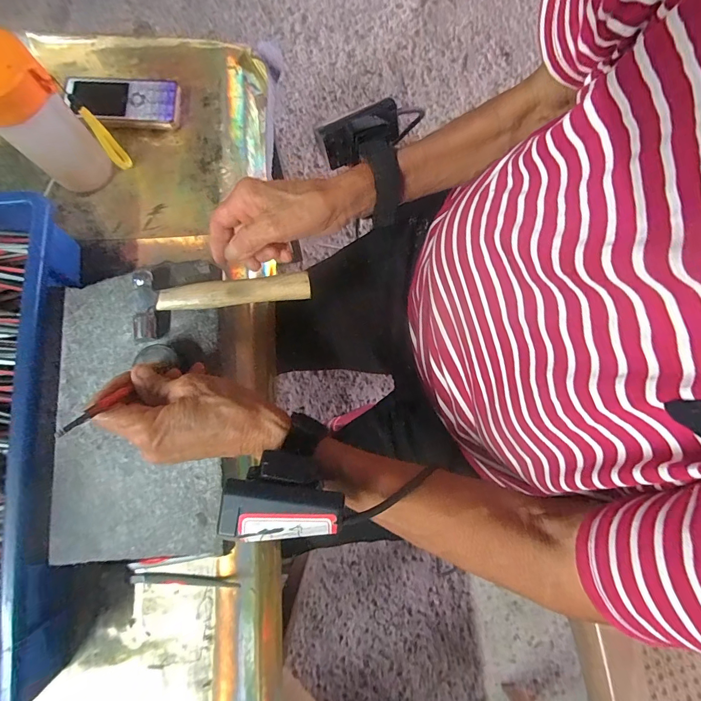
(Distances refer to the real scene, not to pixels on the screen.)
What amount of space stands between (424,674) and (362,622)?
0.513 feet

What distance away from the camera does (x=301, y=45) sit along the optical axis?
110.9cm

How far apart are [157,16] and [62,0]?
259 millimetres

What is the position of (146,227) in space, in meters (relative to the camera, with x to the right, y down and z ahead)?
(-0.221, -0.133, 0.416)

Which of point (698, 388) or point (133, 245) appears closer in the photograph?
point (698, 388)

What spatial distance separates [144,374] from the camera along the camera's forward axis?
10.50 inches

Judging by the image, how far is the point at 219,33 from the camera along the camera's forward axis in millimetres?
1133

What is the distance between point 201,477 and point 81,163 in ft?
1.126

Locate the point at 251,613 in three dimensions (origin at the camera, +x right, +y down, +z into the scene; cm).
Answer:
(-8.9, 23.7, 34.7)

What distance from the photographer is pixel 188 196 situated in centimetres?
42.8

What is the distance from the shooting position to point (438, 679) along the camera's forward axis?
784mm

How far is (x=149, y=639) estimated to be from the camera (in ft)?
1.086

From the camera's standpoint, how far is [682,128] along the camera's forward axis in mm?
149

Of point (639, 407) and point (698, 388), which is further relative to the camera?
point (639, 407)

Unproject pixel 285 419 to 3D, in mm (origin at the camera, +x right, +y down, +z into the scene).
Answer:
(-43, 45, 253)

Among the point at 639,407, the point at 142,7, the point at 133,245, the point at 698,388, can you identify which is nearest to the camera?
the point at 698,388

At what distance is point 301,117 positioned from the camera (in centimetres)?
106.9

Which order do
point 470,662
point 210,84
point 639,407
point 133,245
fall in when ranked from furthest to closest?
1. point 470,662
2. point 210,84
3. point 133,245
4. point 639,407

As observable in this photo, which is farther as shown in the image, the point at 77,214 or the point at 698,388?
the point at 77,214

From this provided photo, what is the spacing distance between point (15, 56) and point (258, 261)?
9.31 inches

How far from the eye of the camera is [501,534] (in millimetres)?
230

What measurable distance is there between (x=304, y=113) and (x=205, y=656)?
1183 millimetres

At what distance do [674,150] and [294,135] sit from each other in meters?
1.081
